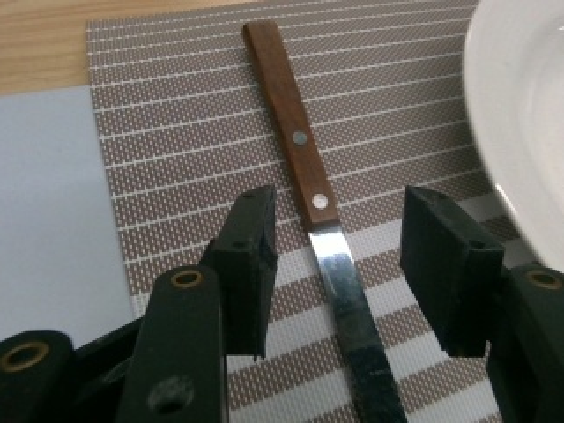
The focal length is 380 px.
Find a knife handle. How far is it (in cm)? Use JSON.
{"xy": [316, 201], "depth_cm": 15.2}
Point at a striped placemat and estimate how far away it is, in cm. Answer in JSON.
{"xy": [191, 152], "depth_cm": 15.7}
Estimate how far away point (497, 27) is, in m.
0.17
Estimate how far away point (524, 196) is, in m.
0.14
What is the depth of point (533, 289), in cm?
6.8
